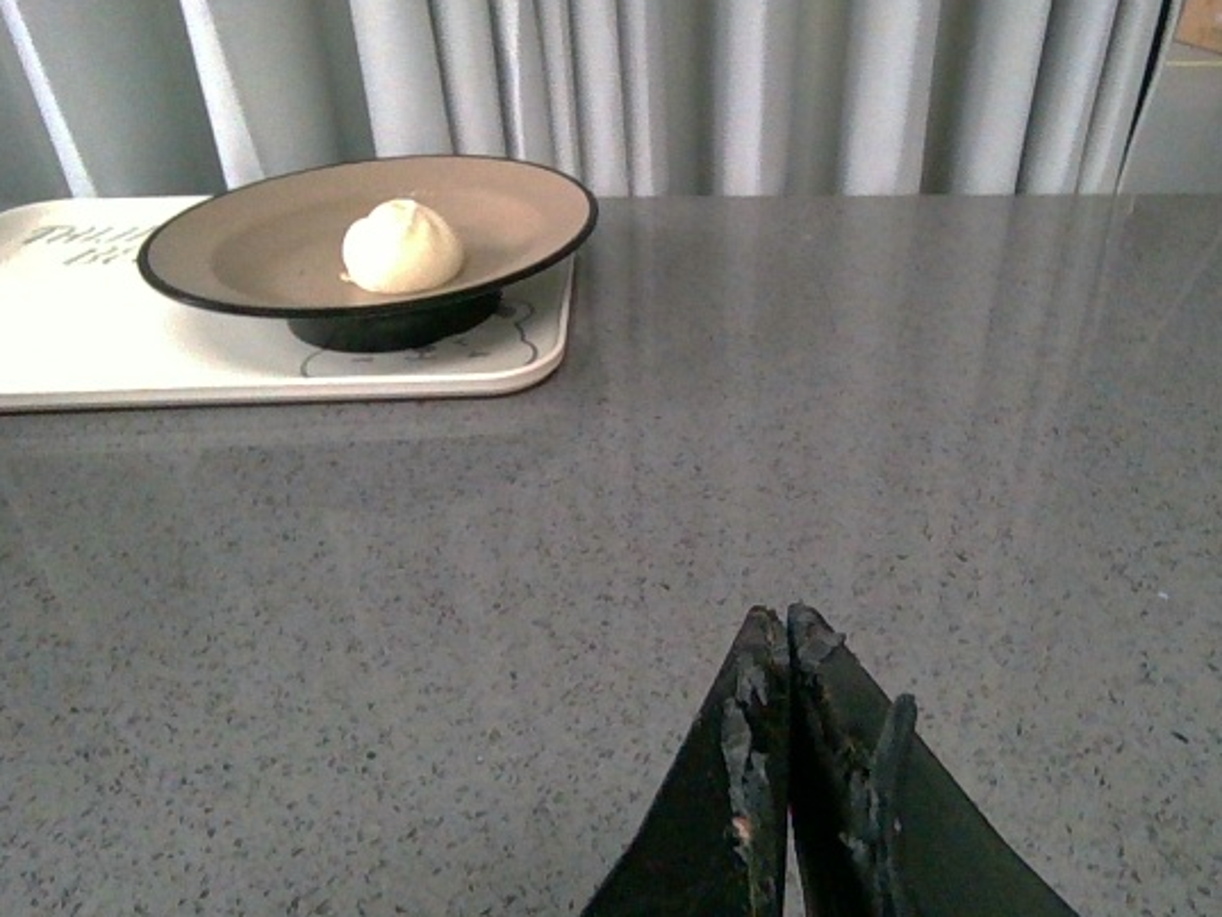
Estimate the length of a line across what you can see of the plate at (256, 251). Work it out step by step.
Real size ≈ 20.8 cm
Edge pixels: (141, 274), (585, 237)
Size in the image = sqrt((585 - 141)^2 + (274 - 237)^2) = 446 px
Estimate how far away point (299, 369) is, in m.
0.438
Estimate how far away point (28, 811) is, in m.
0.235
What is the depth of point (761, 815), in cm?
6.8
